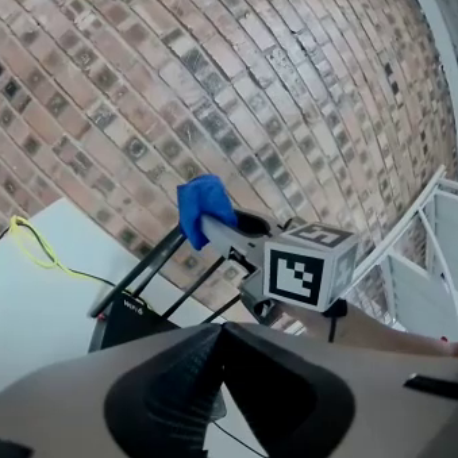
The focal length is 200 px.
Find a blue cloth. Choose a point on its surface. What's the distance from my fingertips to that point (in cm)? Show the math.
Where the fingertips would meet: at (234, 310), depth ~ 11.0 cm
Blue cloth: at (203, 196), depth ~ 28.4 cm
Forward = object depth - fingertip depth = 28.4 - 11.0 = 17.4 cm
Right of the fingertips ~ -3.3 cm
Down from the fingertips ~ -8.2 cm
Straight-line distance = sqrt(forward**2 + right**2 + down**2) = sqrt(17.4**2 + (-3.3)**2 + (-8.2)**2) = 19.5 cm
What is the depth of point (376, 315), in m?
1.098
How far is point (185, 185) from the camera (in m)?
0.283
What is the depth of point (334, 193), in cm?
64.0
